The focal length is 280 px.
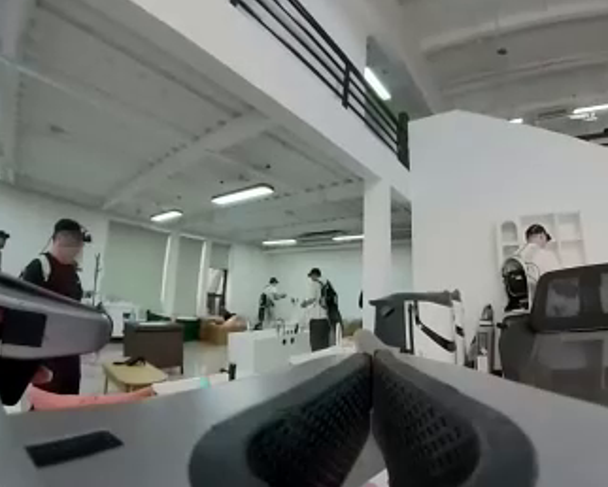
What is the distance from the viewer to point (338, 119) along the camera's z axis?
259.3 centimetres

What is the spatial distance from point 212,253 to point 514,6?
339.18 inches

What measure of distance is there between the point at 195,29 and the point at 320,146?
1.417 m

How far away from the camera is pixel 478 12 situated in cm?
377.4

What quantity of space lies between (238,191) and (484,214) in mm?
3174

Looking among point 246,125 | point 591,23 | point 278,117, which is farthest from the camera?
point 591,23

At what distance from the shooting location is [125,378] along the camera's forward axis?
8.853ft

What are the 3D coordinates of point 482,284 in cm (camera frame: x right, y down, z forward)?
(208.7, 53.4, 297.0)

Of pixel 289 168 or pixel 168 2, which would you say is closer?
pixel 168 2

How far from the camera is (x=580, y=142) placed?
2334 mm

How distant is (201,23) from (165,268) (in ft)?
20.131

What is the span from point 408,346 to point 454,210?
203.0 centimetres

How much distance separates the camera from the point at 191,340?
6817 mm

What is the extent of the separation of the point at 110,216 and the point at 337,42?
221.46 inches

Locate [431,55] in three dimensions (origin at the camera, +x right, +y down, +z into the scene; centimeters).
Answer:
(268.5, -421.0, 511.0)

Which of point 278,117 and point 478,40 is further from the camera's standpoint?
point 478,40

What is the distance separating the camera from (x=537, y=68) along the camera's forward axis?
4.451m

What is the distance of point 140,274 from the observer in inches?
246.79

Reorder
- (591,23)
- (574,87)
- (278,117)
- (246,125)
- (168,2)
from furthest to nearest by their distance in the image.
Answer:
(574,87) > (591,23) > (246,125) > (278,117) > (168,2)

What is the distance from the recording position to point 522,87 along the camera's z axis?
5.149m

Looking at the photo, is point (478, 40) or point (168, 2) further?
point (478, 40)

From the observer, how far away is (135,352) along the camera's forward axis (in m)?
4.003

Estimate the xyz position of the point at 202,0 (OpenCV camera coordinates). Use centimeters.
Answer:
(-72.6, -149.0, 146.3)
